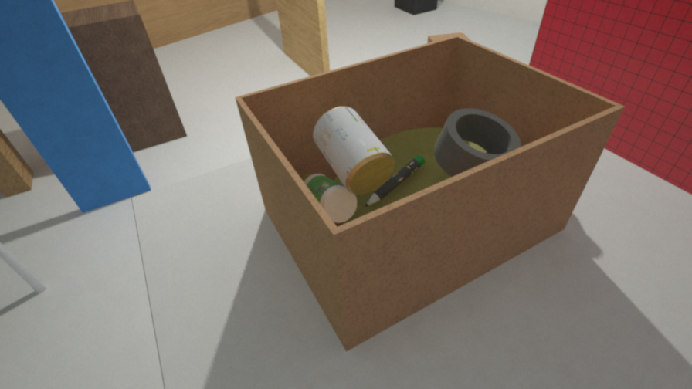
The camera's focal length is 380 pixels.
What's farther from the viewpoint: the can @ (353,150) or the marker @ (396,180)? The marker
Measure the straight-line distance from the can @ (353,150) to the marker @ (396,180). 4.8 inches
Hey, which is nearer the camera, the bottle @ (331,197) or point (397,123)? The bottle @ (331,197)
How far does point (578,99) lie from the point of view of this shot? 19.8 inches
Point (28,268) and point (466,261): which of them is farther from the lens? Point (28,268)
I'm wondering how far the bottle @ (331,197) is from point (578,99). 13.9 inches
